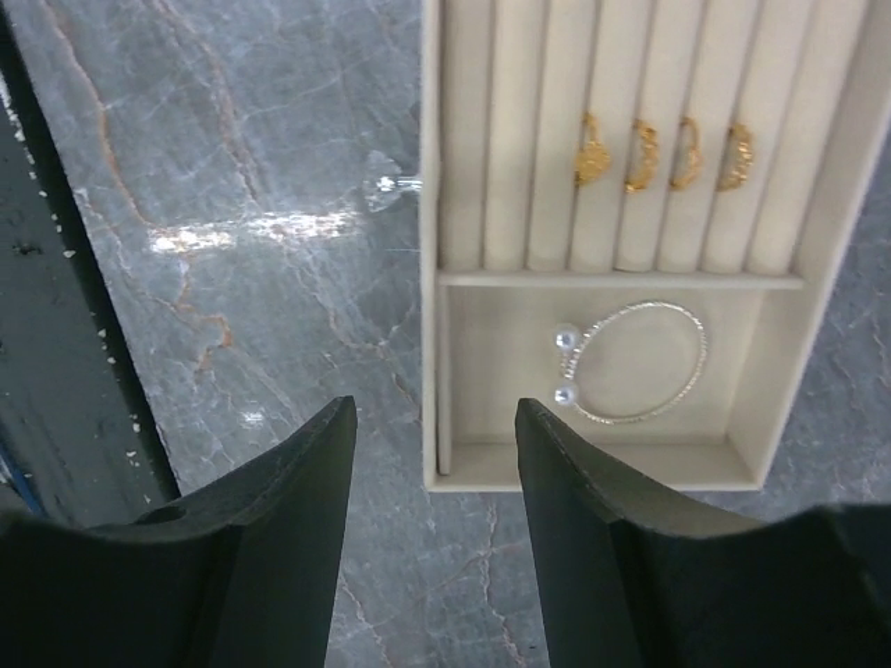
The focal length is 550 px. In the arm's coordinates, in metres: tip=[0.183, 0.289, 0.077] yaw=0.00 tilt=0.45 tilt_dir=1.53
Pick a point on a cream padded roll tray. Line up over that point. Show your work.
Cream padded roll tray: pixel (526, 251)
Where the gripper would land: (434, 351)
Offset right in the image ~ 0.032 m
Offset up in the image ~ 0.031 m
Image right, in the arm's axes = (cos(yaw), sin(yaw)) = (cos(0.00), sin(0.00)) = (1.000, 0.000)
Image up, in the arm's axes = (-sin(yaw), cos(yaw)) = (0.000, 1.000)
Move = offset right * image right + offset up * image up = 0.032 * (1.000, 0.000) + 0.031 * (0.000, 1.000) = (0.032, 0.031) m
Target = tip + move = (0.183, 0.289) + (0.032, 0.031) = (0.215, 0.320) m
Distance to move = sqrt(0.032**2 + 0.031**2) = 0.045 m
Lined up already (within 0.02 m)? 0.045 >= 0.02, so no
